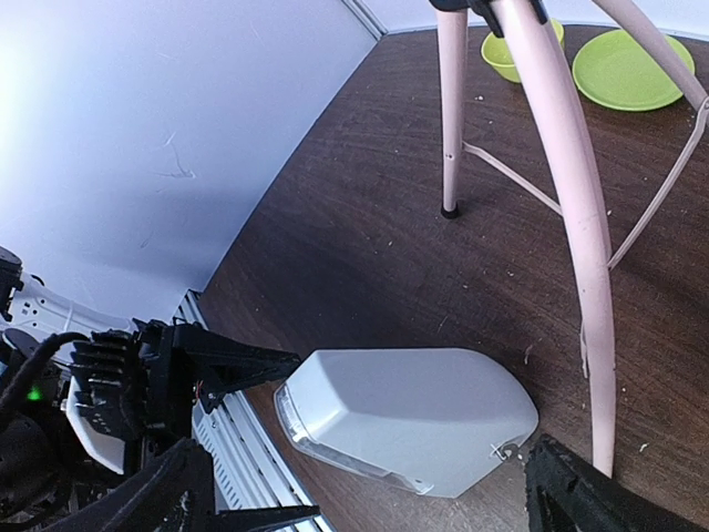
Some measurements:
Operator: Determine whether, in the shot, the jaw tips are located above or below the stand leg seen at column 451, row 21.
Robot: below
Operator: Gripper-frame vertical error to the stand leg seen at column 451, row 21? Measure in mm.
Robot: up: 127 millimeters
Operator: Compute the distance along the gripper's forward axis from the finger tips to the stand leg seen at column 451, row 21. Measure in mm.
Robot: ~99 millimeters
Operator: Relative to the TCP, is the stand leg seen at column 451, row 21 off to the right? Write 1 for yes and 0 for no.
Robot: 1
